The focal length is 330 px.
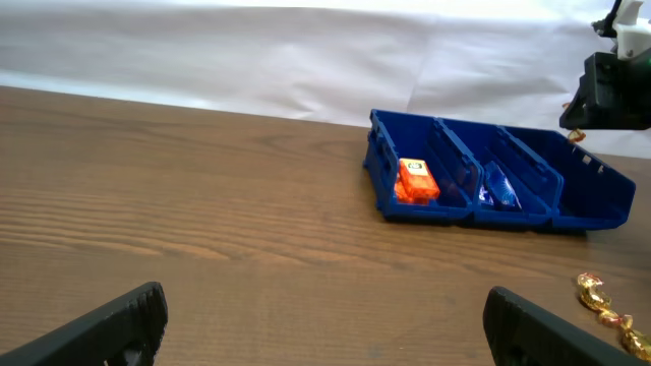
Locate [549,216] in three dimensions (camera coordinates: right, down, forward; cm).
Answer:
(28.0, 3.9, 39.7)

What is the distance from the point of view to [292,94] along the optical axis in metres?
0.603

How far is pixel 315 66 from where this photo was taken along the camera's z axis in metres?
0.579

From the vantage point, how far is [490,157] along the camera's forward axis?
0.503 metres

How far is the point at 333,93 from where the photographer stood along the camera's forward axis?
0.604 meters

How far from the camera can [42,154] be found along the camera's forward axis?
41.4 cm

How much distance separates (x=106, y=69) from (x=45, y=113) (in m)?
0.123

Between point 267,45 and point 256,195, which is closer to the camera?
point 256,195

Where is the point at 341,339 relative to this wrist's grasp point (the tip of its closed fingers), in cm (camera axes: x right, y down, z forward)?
(1.8, 9.1, 17.2)

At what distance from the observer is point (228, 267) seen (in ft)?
1.022

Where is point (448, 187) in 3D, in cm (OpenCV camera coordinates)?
(16.5, 0.4, 42.2)

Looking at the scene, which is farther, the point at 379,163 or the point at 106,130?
the point at 106,130

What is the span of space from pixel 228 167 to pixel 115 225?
159 millimetres

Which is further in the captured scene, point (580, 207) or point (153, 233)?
point (580, 207)

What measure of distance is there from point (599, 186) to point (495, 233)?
0.492ft

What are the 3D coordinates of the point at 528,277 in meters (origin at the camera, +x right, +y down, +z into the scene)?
(0.232, 0.103, 0.363)

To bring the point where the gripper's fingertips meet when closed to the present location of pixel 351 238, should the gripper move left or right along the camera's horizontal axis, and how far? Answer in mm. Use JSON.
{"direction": "right", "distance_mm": 36}

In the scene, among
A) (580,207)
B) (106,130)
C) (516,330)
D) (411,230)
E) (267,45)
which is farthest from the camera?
(267,45)

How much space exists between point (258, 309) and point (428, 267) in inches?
7.23

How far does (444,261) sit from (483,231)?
97mm

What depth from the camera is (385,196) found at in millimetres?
403

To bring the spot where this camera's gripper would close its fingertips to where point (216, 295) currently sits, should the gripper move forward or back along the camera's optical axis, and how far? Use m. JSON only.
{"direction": "forward", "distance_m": 0.188}

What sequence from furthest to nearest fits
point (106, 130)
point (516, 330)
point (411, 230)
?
point (106, 130) → point (411, 230) → point (516, 330)

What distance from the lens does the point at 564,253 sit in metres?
0.407

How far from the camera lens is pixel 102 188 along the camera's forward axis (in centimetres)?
37.8

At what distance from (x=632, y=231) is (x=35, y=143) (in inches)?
33.28

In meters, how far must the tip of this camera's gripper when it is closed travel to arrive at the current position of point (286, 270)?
0.229
